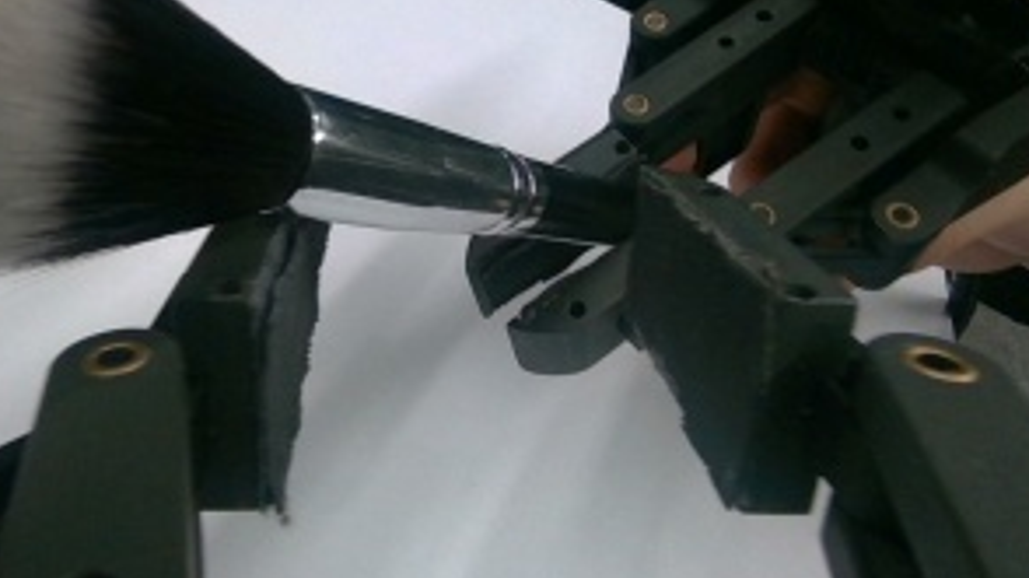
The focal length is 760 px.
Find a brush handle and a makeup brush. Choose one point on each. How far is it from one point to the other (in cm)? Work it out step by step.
Brush handle: at (400, 176), depth ≈ 8.2 cm
Makeup brush: at (106, 134), depth ≈ 5.7 cm
Gap in the image plane ≈ 2.2 cm
Depth gap = 8.2 − 5.7 = 2.5 cm
Total distance = √(gap in the image plane² + depth gap²) = √(2.2² + 2.5²) = 3.3 cm
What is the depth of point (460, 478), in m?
0.20
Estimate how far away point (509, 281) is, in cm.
15.3
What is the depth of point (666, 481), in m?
0.23
